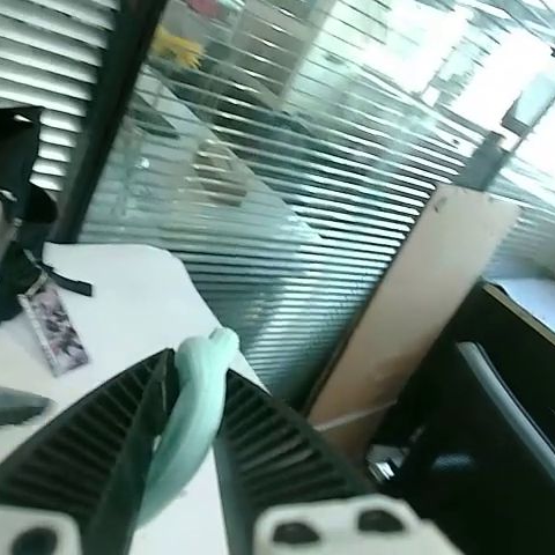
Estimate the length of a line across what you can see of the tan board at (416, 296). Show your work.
True size ≈ 65.0 cm
Edges: (340, 417), (483, 193)
Size in the image = √((483 − 340)² + (417 − 193)²) = 266 px
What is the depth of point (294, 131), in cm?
84.3
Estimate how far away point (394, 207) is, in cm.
108.2
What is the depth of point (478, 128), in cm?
102.6
